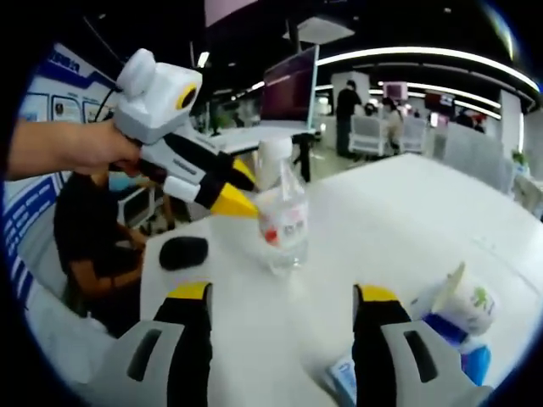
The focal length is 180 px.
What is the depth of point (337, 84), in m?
4.021
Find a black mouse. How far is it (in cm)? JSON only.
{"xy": [183, 252], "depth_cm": 26.5}
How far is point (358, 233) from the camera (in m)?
0.291
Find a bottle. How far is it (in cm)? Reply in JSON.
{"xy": [282, 199], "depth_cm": 18.0}
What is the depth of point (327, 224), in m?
0.327
